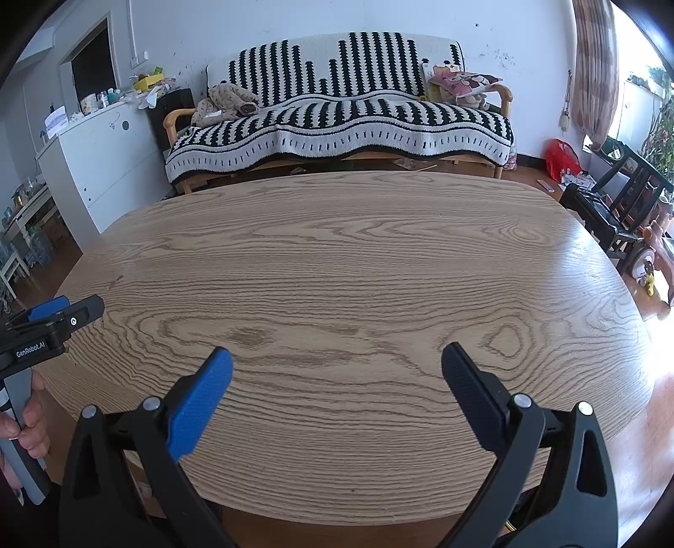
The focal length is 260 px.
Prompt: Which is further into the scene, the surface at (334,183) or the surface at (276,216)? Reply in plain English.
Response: It's the surface at (334,183).

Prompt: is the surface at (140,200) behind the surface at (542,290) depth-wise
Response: Yes

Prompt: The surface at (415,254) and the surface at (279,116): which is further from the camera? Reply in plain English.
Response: That's the surface at (279,116).

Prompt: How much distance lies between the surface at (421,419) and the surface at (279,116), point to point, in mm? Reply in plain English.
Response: Best guess: 1148 millimetres.

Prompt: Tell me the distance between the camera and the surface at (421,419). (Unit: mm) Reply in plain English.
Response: Somewhere near 176 millimetres.

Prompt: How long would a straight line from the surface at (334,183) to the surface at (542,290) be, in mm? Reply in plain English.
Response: approx 388 millimetres

